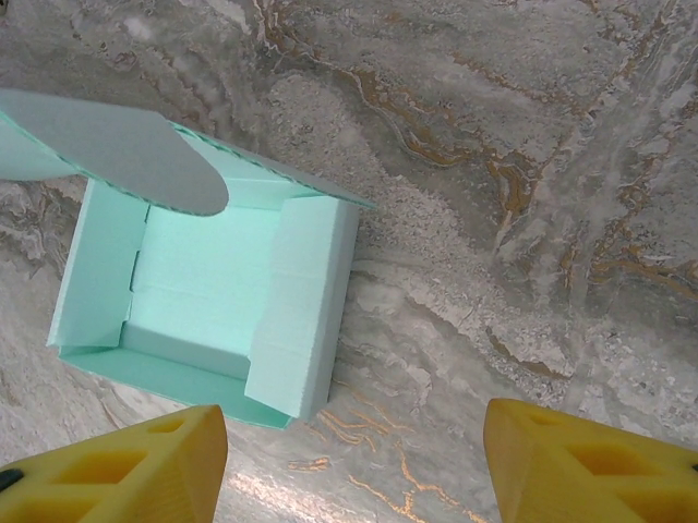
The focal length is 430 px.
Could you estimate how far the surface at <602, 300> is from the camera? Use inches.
7.3 inches.
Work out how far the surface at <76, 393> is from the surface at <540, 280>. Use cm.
Around 29.0 centimeters, point to point.
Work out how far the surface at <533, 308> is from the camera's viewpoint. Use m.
Approximately 0.194 meters.
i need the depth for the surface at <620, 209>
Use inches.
The camera is 7.4 inches from the surface at <620, 209>.
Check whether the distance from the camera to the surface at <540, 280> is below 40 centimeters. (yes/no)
Yes
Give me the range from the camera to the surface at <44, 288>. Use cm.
Estimated at 30.3 centimeters.
